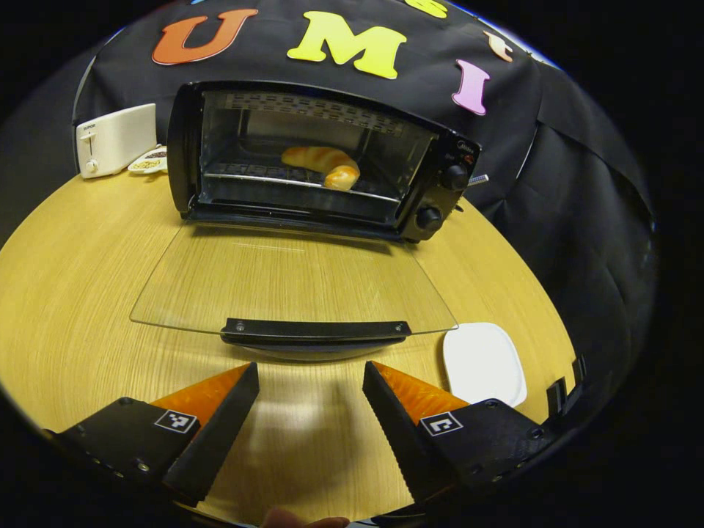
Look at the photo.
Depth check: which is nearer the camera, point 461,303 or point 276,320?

Point 276,320

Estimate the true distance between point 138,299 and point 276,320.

Approximately 136 mm

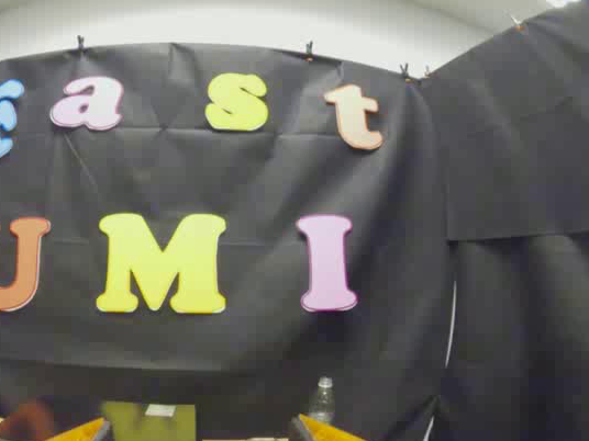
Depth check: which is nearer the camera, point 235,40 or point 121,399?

Point 121,399

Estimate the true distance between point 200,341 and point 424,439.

Approximately 924 mm

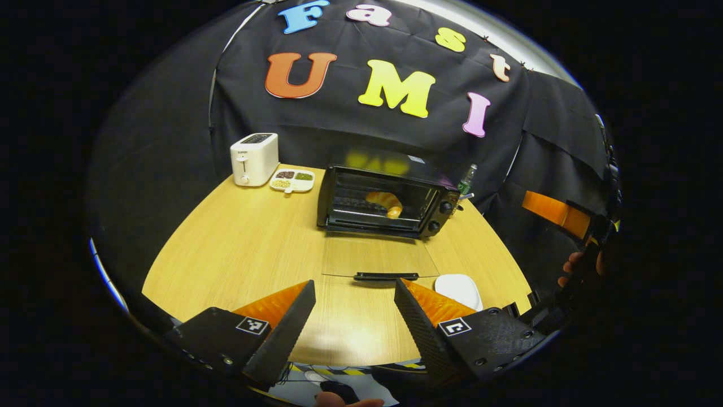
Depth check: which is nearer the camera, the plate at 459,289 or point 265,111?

The plate at 459,289

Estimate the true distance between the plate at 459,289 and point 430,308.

Approximately 359 mm

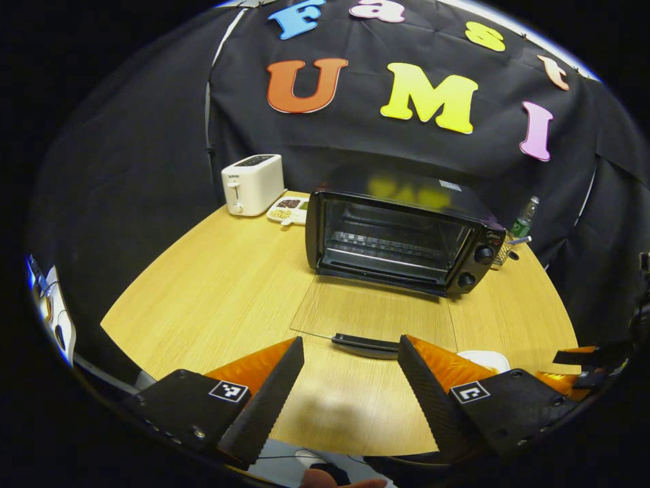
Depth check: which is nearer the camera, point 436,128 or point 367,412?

Point 367,412

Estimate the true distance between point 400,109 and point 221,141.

Approximately 742 mm

